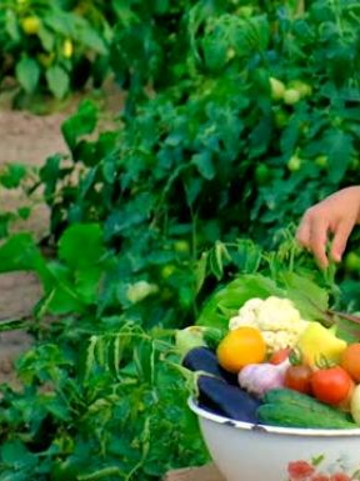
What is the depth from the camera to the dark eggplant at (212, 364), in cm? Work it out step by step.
Edge pixels: (183, 357), (237, 377)
Real span across the line of sight: about 8.9 cm
Span in pixels = sqrt((237 - 183)^2 + (377 - 357)^2) = 58 px
Focal length: about 1790 px
Distance from the camera = focal length * real span / span in pixels = 1790 * 8.9 / 58 = 274.7 cm
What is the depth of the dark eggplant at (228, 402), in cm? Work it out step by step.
Edge pixels: (196, 384), (258, 417)
Real span across the line of sight: about 10.3 cm
Span in pixels = sqrt((258 - 196)^2 + (417 - 384)^2) = 70 px
Distance from the camera = focal length * real span / span in pixels = 1790 * 10.3 / 70 = 263.4 cm
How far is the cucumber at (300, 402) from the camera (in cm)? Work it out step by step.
Edge pixels: (262, 397), (346, 412)
Real span across the line of sight: about 12.1 cm
Span in pixels = sqrt((346 - 262)^2 + (412 - 397)^2) = 85 px
Distance from the camera = focal length * real span / span in pixels = 1790 * 12.1 / 85 = 254.8 cm
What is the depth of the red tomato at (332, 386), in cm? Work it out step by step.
Edge pixels: (310, 384), (354, 384)
Real span across the line of sight: about 6.3 cm
Span in pixels = 354 - 310 = 44 px
Distance from the camera = focal length * real span / span in pixels = 1790 * 6.3 / 44 = 256.3 cm
